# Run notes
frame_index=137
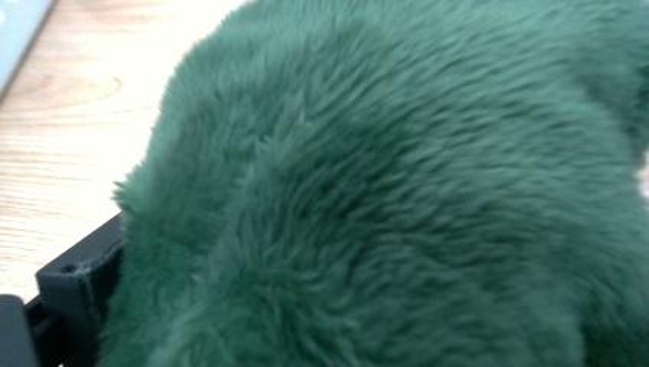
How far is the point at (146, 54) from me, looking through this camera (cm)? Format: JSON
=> {"estimate_cm": 16}
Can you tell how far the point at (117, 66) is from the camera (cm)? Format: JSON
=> {"estimate_cm": 16}
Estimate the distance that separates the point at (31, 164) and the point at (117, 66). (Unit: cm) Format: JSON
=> {"estimate_cm": 6}
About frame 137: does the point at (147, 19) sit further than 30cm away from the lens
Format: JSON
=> {"estimate": false}
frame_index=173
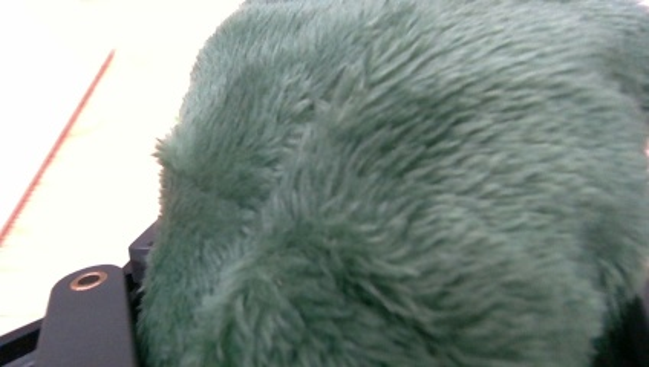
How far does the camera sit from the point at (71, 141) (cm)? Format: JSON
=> {"estimate_cm": 19}
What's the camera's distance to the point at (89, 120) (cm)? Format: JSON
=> {"estimate_cm": 19}
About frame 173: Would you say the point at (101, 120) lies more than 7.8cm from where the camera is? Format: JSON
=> {"estimate": true}
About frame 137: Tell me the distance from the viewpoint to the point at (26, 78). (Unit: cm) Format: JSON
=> {"estimate_cm": 16}
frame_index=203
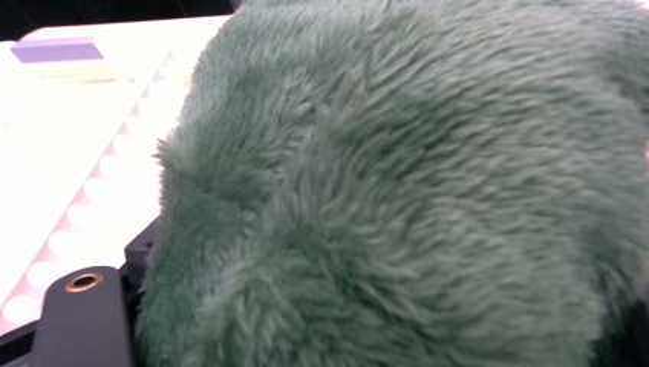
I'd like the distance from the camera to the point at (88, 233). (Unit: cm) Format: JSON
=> {"estimate_cm": 17}
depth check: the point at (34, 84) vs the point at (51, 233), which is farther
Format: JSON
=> {"estimate": "point at (34, 84)"}
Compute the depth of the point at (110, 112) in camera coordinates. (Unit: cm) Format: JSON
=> {"estimate_cm": 28}
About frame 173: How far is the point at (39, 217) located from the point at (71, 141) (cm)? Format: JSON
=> {"estimate_cm": 5}
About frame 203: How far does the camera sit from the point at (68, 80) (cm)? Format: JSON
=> {"estimate_cm": 26}
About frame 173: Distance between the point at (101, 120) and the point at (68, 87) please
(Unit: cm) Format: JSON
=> {"estimate_cm": 3}
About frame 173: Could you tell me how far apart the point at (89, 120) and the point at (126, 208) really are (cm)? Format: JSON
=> {"estimate_cm": 7}
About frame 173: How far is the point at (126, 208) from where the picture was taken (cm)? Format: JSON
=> {"estimate_cm": 16}
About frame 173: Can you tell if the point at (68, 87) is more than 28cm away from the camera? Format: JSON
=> {"estimate": false}
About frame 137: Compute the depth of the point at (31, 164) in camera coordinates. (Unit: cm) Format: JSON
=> {"estimate_cm": 14}
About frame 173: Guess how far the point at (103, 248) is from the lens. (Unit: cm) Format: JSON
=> {"estimate_cm": 15}
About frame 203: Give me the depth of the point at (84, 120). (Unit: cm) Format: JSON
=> {"estimate_cm": 29}
